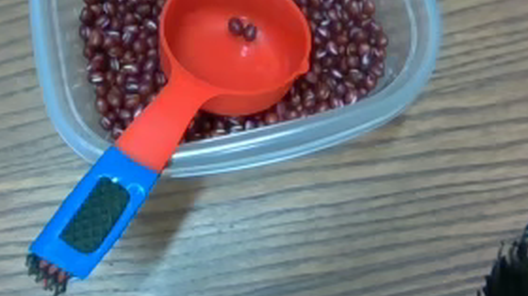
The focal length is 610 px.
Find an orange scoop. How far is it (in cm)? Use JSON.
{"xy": [229, 72], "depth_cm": 27.6}
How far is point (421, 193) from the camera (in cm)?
29.0
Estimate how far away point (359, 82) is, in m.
0.275
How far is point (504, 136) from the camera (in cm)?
29.4
